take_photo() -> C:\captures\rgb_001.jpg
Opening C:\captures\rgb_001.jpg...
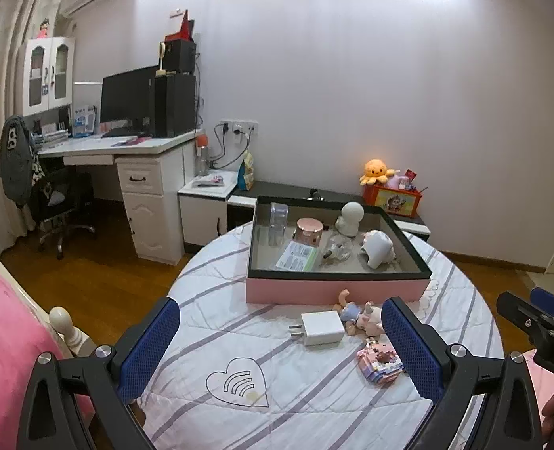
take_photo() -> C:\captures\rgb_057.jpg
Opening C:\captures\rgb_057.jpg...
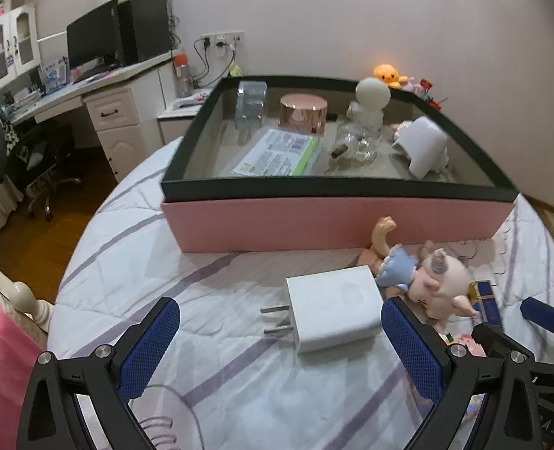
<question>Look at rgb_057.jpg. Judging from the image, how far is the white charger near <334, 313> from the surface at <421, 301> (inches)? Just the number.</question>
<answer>2.4</answer>
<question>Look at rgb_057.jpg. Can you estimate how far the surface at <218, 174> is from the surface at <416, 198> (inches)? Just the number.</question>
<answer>6.4</answer>
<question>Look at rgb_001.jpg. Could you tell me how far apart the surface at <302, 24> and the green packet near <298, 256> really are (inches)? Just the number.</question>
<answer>56.4</answer>
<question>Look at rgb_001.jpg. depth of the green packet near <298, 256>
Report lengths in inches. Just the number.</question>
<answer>14.5</answer>
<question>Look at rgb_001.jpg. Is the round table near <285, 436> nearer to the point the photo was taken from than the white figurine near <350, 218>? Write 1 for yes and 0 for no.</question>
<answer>1</answer>
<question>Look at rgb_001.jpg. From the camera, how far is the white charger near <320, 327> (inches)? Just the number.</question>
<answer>10.7</answer>
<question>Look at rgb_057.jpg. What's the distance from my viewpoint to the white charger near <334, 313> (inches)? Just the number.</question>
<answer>4.4</answer>
